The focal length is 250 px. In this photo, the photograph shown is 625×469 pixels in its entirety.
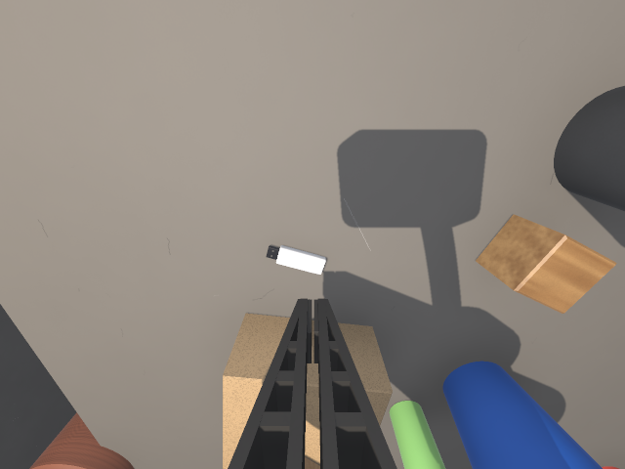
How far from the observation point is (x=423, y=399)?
0.21 metres

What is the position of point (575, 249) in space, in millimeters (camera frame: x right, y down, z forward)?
(127, 7, 120)

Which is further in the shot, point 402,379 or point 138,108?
point 402,379

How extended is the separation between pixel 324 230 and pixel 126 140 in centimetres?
11.9

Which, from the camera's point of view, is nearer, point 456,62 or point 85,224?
point 456,62

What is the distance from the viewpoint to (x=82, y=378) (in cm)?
20.1

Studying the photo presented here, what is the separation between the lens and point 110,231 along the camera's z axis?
0.501ft

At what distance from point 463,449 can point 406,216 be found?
0.25 meters

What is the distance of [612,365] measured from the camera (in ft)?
0.65

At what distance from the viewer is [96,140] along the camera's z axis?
13.3 centimetres

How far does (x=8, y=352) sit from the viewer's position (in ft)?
1.14

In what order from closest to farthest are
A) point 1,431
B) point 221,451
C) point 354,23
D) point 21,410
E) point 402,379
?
1. point 354,23
2. point 402,379
3. point 221,451
4. point 1,431
5. point 21,410

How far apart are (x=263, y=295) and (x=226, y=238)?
47mm

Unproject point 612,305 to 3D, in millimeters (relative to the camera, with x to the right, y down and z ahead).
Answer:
(211, 50, 175)

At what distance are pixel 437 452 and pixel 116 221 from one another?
267 mm

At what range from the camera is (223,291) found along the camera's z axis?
6.68 inches

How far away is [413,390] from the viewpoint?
207mm

